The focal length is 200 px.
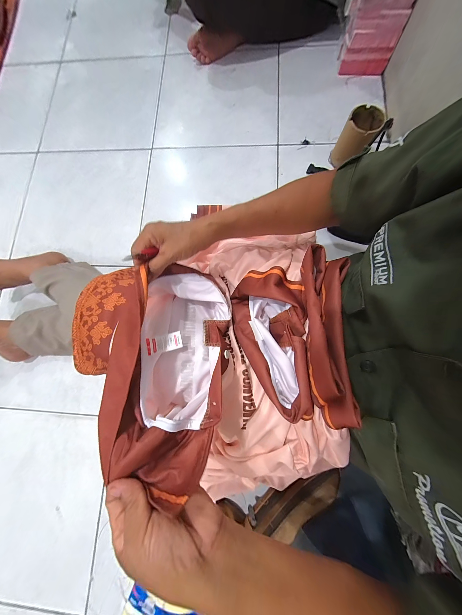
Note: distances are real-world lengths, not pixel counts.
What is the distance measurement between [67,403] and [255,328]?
0.548 metres

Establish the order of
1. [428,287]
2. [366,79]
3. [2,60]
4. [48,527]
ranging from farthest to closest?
[2,60] → [366,79] → [48,527] → [428,287]

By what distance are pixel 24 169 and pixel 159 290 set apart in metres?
0.713

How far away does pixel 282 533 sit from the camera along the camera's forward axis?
1.094ft

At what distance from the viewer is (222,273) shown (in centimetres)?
37.9

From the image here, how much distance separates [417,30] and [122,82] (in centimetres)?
79.0

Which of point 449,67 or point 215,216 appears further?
point 449,67

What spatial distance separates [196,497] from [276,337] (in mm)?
195

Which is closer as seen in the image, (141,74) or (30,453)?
(30,453)

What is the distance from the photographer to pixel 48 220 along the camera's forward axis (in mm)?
597

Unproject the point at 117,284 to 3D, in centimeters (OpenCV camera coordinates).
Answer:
(-22.5, -4.6, 39.0)

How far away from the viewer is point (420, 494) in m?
0.155

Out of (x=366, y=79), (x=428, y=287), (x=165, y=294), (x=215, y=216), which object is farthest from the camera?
(x=366, y=79)

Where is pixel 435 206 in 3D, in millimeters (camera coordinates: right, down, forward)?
(157, -77, 151)

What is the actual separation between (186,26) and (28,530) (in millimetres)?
1474

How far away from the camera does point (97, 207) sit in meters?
0.600

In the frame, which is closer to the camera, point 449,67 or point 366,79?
point 449,67

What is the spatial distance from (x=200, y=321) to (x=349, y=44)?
0.801 metres

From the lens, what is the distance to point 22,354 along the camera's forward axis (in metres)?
0.490

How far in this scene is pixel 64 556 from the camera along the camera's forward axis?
1.429 feet

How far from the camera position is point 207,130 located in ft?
2.031

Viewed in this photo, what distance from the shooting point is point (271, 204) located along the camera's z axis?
0.306m

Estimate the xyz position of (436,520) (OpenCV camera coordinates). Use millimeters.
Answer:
(155, 161, 149)
